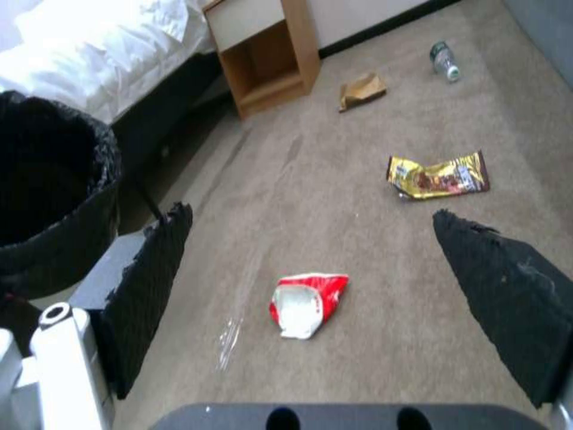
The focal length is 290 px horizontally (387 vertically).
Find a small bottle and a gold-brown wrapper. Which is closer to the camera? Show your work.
Small bottle: pixel (445, 60), depth ≈ 93.4 cm
Gold-brown wrapper: pixel (438, 175), depth ≈ 64.5 cm
Compare the depths: 64.5 < 93.4
Closer: gold-brown wrapper
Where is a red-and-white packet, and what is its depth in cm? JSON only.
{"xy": [307, 302], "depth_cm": 55.2}
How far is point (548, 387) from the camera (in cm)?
7.1
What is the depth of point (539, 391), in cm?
7.4
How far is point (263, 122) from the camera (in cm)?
140.0
